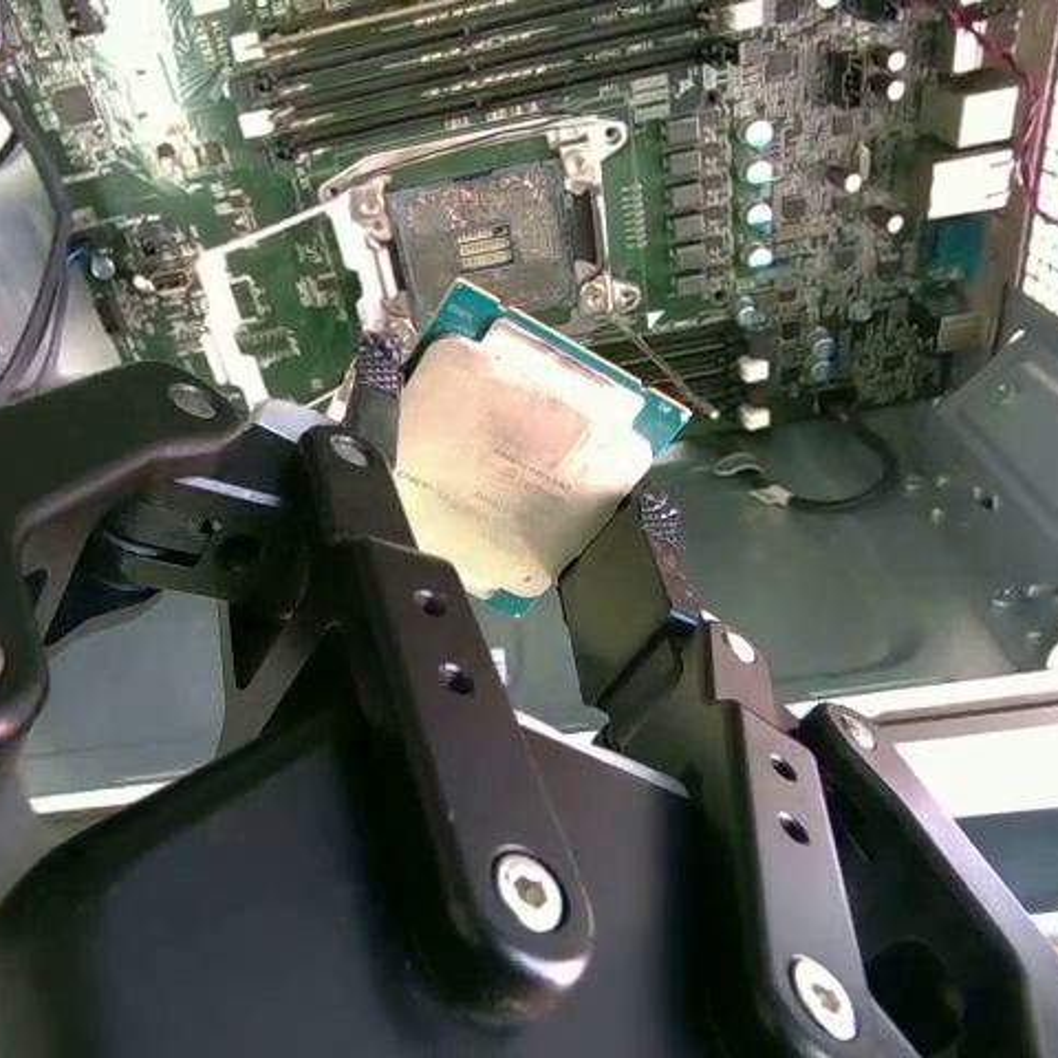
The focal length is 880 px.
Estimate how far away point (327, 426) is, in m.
0.115
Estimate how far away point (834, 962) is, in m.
0.071
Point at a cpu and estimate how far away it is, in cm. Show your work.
Location: (508, 505)
Opposite edges: (401, 396), (610, 519)
Size in the image = √((610 - 401)² + (519 - 396)²) = 243 px
True size ≈ 4.0 cm
Depth = focal length × true size / size in the image = 880 × 4.0 / 243 = 14.5 cm
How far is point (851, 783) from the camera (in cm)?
10.4
